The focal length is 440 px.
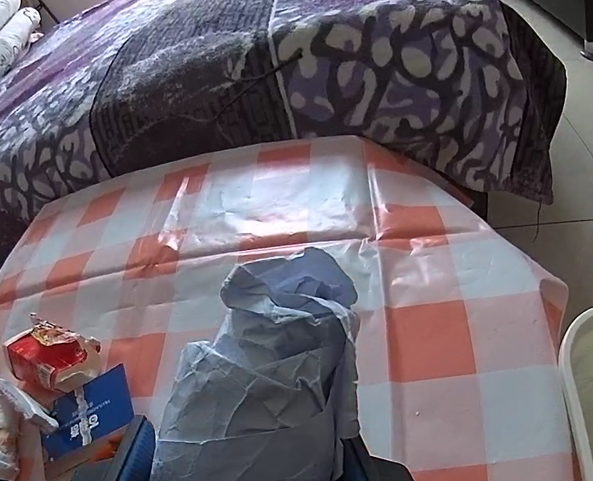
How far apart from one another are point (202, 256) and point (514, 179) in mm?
379

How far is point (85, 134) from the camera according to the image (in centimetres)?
54.3

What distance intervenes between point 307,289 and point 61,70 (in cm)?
96.1

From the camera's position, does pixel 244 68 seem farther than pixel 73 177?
No

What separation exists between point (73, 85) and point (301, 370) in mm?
701

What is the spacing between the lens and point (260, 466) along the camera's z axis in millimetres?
88

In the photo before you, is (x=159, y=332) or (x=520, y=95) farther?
(x=520, y=95)

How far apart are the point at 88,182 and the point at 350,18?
1.367 feet

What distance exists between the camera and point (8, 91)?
1050 mm

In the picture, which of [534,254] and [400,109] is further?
[534,254]

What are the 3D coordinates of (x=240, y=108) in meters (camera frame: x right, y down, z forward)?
(-0.062, -0.157, 0.501)

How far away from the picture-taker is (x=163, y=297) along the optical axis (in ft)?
1.172

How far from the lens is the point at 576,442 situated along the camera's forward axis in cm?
19.7

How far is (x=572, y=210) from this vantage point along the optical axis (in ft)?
2.075

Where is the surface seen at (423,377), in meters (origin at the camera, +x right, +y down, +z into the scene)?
(0.080, 0.081, 0.254)

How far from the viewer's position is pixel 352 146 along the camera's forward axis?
45.1 cm

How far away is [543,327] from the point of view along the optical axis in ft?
0.829

